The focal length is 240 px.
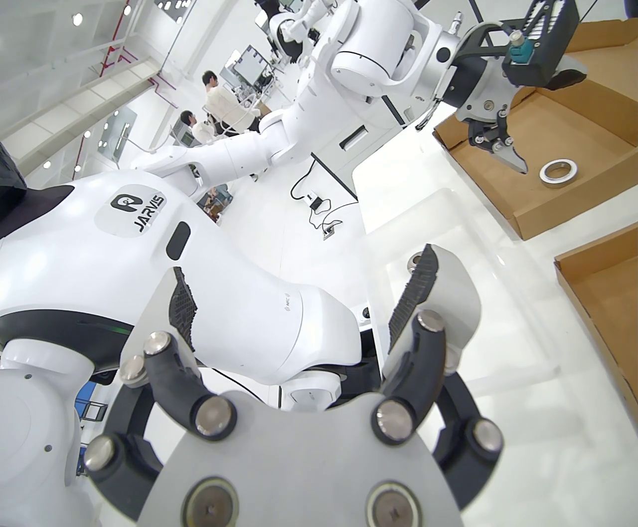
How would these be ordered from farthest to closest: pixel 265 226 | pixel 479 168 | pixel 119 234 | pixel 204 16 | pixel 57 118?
pixel 204 16, pixel 57 118, pixel 265 226, pixel 479 168, pixel 119 234

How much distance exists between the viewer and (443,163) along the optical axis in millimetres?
552

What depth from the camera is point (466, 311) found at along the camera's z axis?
0.247 ft

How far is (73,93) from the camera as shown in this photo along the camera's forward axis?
13.104ft

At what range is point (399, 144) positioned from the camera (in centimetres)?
71.2

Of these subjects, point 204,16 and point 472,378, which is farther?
point 204,16

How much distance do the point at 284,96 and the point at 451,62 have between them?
14.844ft

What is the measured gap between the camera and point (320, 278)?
67.02 inches

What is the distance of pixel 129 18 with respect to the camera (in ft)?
13.66

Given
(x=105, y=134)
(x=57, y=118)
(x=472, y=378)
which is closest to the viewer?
(x=472, y=378)

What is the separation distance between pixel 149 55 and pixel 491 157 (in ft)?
22.92

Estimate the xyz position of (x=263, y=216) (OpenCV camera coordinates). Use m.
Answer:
(-0.597, -0.505, 3.139)

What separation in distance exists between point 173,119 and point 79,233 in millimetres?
6618

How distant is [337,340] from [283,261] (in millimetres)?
1758

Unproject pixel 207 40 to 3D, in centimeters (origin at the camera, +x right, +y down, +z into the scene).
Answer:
(-197.1, -420.5, 445.2)

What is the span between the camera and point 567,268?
271 millimetres

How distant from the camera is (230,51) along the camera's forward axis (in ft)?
14.82

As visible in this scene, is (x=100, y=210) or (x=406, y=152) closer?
(x=100, y=210)

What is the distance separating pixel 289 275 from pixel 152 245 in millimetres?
1750

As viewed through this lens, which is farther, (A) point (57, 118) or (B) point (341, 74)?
(A) point (57, 118)

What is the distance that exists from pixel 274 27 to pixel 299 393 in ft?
7.37

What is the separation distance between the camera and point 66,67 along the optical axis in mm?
3699

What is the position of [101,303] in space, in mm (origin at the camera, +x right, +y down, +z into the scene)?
(-225, 52, 254)
